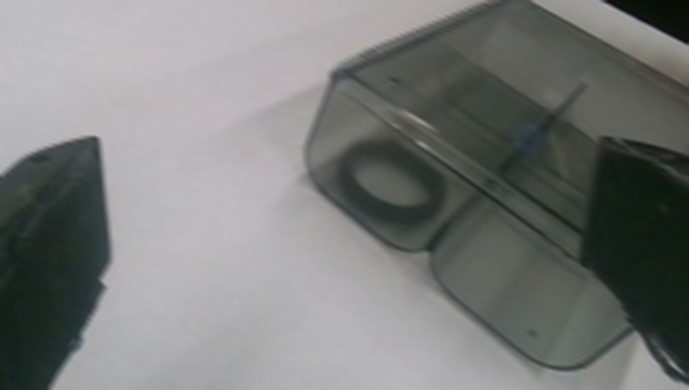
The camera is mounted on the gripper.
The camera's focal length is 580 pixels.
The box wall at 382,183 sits 21.1 cm from the camera.
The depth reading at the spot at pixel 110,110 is 21.7 cm.
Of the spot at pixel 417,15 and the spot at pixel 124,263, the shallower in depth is the spot at pixel 124,263.
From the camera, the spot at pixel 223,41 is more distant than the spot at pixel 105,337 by 12.9 cm.
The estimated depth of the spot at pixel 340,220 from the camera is 22.3 cm.
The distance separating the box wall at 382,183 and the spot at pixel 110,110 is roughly 10.9 cm.
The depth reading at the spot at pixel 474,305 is 21.4 cm.
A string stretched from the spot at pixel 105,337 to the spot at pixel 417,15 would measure 31.4 cm.
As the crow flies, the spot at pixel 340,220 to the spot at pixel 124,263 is 8.3 cm.
